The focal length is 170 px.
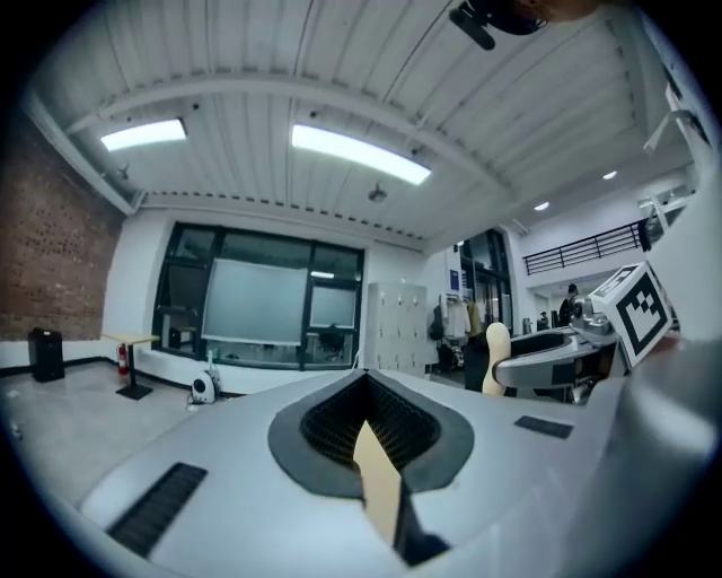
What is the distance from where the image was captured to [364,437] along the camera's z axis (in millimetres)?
572

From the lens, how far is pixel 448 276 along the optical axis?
11.407 feet

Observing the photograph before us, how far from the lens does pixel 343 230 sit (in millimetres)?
2661

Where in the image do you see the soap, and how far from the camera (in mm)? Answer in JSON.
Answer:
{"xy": [495, 359], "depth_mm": 135}

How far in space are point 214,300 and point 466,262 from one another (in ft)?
18.022

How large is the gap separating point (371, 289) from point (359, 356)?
1.109 meters

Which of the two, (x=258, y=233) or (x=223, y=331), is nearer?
(x=223, y=331)

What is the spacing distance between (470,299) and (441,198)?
122.75 inches

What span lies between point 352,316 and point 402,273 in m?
1.185

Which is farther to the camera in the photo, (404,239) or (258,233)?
(404,239)

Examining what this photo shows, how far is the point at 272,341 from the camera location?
2.389 meters

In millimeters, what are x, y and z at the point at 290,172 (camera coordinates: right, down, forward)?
(-873, -1369, 1699)

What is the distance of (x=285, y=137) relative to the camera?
1.234 metres

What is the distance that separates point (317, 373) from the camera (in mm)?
2497

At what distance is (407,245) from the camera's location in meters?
3.101

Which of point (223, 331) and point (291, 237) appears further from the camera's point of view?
point (291, 237)

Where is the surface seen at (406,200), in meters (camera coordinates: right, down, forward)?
(0.585, -1.199, 2.155)

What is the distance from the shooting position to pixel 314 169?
169.1cm
